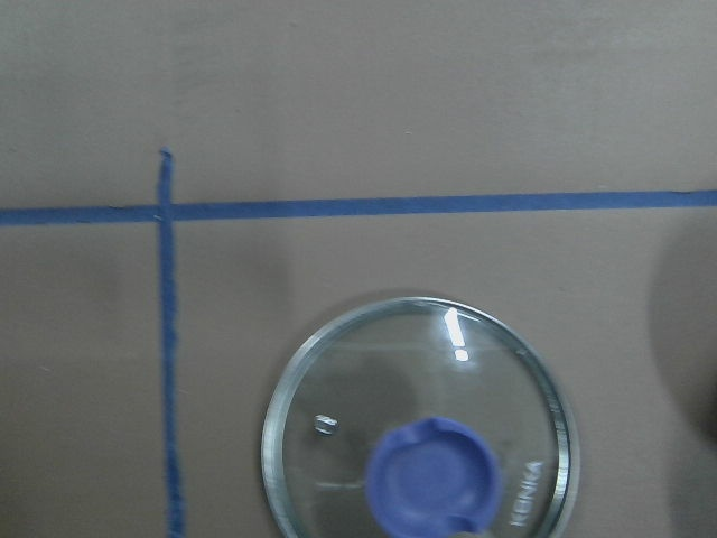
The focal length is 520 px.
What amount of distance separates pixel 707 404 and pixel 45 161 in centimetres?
41.0

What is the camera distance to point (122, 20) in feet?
1.00

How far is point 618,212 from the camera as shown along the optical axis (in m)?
0.31

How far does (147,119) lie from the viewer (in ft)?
0.99

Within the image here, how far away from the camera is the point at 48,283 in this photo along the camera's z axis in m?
0.30

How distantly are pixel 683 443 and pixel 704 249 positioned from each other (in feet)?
0.37

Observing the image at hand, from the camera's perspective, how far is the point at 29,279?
29.7 cm

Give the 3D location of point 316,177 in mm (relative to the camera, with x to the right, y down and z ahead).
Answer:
(-25, -55, 304)

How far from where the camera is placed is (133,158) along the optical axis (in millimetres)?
302

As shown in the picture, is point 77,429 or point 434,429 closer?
point 434,429

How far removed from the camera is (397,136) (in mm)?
306

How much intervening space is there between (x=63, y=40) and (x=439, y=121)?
8.92 inches

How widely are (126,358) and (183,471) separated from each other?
7.2 centimetres

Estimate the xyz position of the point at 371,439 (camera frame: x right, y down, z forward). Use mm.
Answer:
(7, 95, 293)

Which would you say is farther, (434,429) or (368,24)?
(368,24)

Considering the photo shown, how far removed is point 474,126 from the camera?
307mm

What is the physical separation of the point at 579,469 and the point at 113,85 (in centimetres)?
35.0

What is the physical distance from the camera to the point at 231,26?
30.7 centimetres

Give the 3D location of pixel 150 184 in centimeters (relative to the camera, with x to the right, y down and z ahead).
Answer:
(-12.0, -5.0, 30.1)

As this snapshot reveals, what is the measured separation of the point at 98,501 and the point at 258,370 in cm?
11.5
